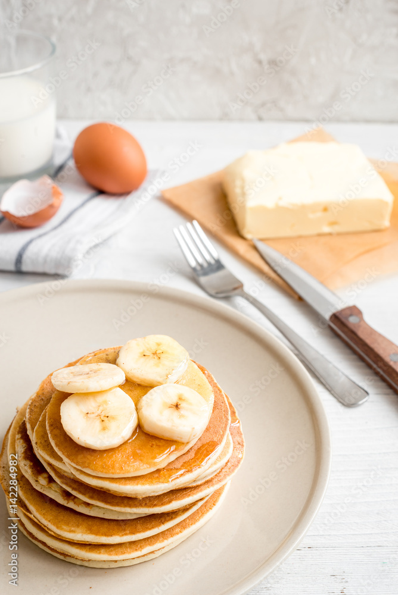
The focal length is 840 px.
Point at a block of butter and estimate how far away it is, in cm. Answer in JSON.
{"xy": [306, 191], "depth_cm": 55.7}
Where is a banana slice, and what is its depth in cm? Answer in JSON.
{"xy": [99, 418], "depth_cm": 35.8}
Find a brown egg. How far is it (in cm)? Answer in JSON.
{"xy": [109, 158], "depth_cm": 56.8}
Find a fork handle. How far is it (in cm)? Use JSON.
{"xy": [315, 360], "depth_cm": 45.4}
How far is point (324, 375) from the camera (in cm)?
44.8
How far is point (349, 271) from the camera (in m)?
0.531
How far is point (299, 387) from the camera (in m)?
0.412
